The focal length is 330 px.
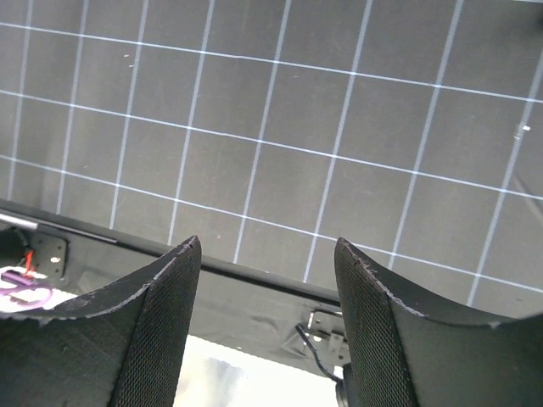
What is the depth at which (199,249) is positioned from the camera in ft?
0.47

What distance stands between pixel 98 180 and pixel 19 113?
18.8 centimetres

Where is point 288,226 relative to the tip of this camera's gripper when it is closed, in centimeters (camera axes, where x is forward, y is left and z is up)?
(31.4, -2.4, -1.5)

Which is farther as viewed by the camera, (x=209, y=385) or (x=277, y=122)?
(x=209, y=385)

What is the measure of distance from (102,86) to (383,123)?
42.4cm

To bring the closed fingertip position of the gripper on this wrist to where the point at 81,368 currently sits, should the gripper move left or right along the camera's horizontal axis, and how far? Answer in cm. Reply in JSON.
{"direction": "left", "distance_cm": 3.1}

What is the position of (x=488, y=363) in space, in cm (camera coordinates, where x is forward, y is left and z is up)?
(4.8, -3.1, -2.3)

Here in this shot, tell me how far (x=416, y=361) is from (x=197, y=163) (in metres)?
0.45

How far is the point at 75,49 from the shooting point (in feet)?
1.70

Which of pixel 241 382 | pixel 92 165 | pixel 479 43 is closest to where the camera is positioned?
pixel 479 43

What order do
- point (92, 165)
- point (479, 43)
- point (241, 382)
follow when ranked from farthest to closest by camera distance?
1. point (92, 165)
2. point (241, 382)
3. point (479, 43)

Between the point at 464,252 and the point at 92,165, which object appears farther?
the point at 92,165

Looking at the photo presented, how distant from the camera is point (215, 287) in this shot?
19.36 inches

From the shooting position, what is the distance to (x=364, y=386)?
97 mm

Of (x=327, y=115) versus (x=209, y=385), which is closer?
(x=327, y=115)

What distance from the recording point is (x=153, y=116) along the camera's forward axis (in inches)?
19.57

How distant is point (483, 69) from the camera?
395mm

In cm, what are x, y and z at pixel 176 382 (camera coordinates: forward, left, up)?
(11.0, 3.2, -6.0)

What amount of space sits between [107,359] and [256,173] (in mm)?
410

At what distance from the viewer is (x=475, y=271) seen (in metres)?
0.41

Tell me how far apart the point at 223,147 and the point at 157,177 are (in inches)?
4.54

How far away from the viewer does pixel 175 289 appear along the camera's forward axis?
107mm

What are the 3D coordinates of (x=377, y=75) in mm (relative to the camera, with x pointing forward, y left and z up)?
(422, -133, 163)

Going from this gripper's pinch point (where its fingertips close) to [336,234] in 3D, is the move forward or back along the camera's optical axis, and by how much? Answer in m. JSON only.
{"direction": "forward", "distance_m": 0.300}

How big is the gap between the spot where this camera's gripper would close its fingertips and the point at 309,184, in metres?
0.31

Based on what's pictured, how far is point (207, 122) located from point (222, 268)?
8.43 inches

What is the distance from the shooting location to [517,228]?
39.9 cm
